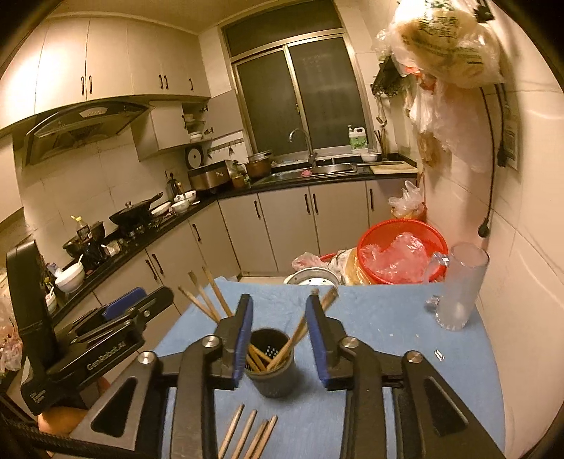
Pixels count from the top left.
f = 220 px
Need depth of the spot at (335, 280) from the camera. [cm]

roughly 83.8cm

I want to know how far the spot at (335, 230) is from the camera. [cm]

roughly 146.0cm

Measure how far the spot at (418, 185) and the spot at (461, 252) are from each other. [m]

roughly 0.994m

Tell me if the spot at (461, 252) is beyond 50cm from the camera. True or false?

false

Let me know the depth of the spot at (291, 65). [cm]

roughly 145.2cm

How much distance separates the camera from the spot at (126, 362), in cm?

roughly 80.1cm

